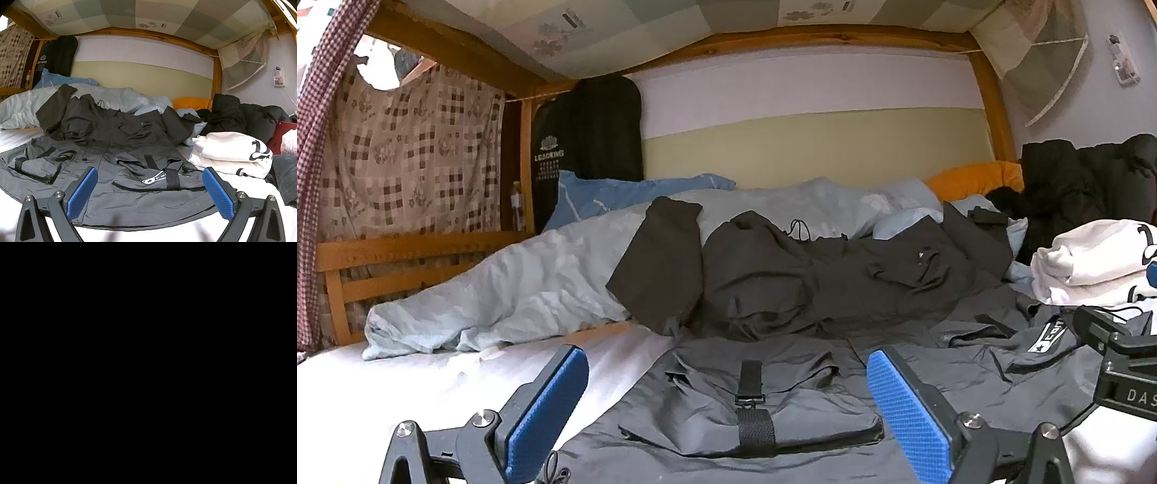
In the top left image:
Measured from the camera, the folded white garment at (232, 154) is 11.2 inches away.
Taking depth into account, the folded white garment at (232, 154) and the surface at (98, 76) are 45.1 inches apart.
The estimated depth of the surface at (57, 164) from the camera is 9.0 inches.
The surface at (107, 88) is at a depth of 35.7 inches.
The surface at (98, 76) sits 41.3 inches from the camera.
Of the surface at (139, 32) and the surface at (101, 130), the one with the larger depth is the surface at (139, 32).
